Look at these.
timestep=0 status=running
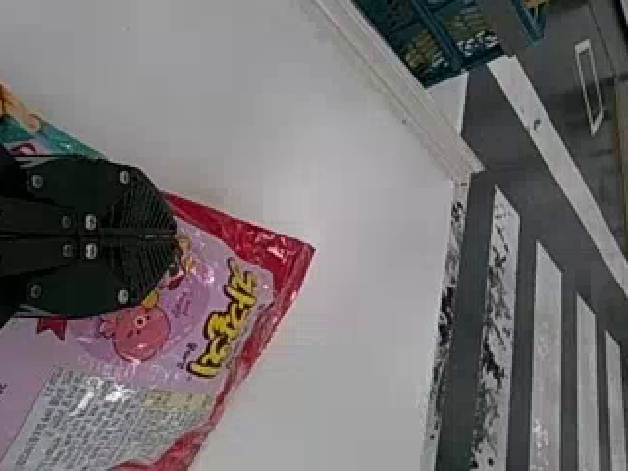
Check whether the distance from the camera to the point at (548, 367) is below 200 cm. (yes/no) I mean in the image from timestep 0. no
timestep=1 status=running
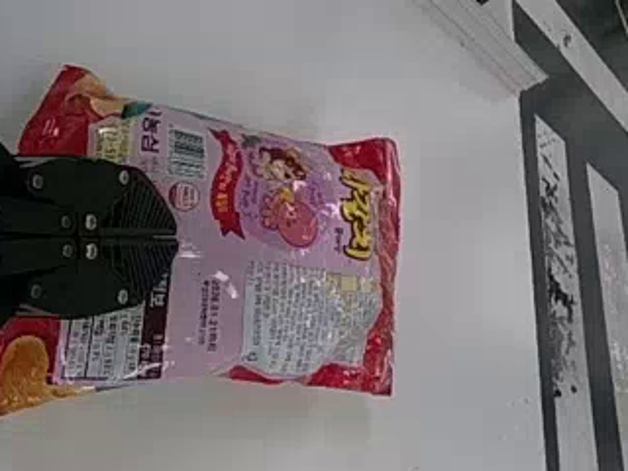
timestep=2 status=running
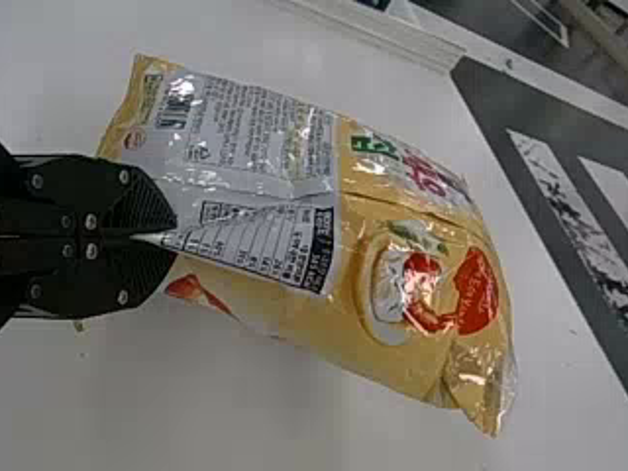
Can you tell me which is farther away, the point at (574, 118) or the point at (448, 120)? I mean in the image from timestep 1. The point at (574, 118) is the more distant one.
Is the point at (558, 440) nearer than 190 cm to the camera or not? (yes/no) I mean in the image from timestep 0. no
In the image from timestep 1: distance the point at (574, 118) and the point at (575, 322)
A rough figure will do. The distance is about 155 cm.
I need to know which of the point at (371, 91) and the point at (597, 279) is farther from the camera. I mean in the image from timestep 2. The point at (597, 279), by depth.
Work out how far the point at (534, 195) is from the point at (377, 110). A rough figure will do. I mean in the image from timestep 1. 226 cm
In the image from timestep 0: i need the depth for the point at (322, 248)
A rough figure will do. Its depth is about 41 cm.
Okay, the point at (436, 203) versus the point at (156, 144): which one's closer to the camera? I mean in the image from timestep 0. The point at (156, 144) is closer to the camera.
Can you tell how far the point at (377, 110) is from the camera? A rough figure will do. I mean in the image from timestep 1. About 41 cm.
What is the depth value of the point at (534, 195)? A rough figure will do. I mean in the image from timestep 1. Depth: 235 cm.
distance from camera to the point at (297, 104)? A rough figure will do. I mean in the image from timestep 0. Somewhere near 41 cm.
